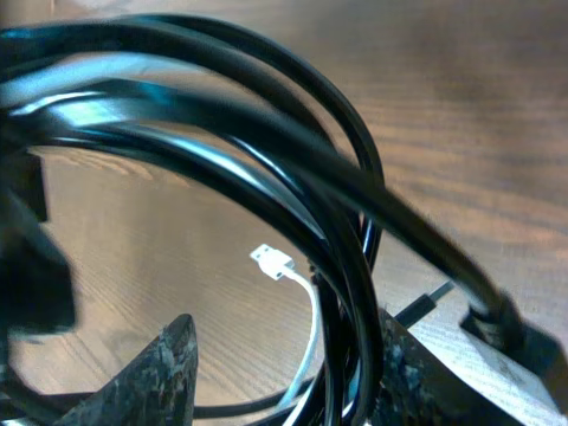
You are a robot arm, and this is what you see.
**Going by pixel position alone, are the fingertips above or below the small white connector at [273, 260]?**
below

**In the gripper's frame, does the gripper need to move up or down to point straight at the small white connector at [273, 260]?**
down

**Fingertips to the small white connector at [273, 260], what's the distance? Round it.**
around 24 centimetres

